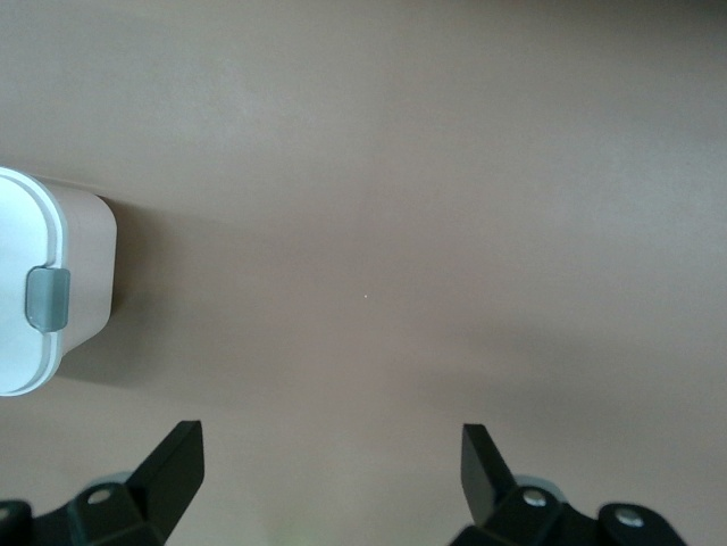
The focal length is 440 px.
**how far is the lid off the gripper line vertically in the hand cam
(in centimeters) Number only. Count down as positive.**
-2.5

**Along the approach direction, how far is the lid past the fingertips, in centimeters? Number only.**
27.5

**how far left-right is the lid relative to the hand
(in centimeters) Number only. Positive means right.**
-31.5

